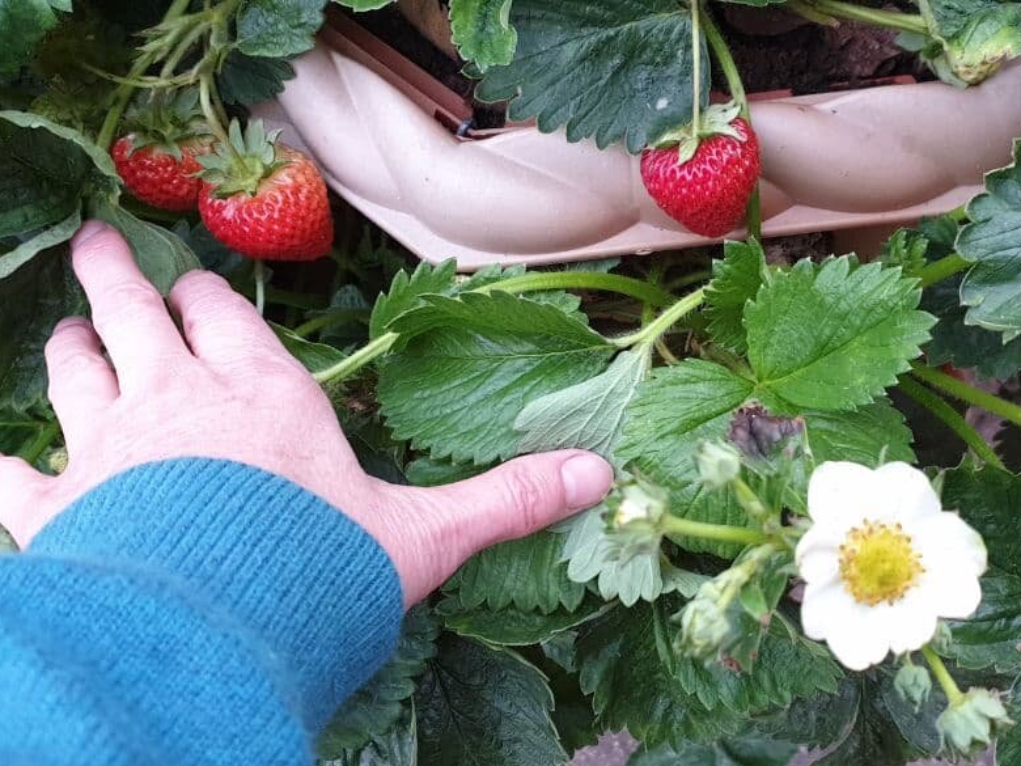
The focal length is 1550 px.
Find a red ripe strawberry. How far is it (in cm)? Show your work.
Location: (265, 198)
Endpoints: (216, 149), (322, 253)
Apparent span = √((322 - 216)² + (253 - 149)²) = 148 px
Physical span ≈ 4.8 cm
Distance from the camera = focal length × physical span / apparent span = 1550 × 4.8 / 148 = 50.3 cm
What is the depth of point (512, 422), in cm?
48.8
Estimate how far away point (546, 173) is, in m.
0.491
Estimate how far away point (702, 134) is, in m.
0.471
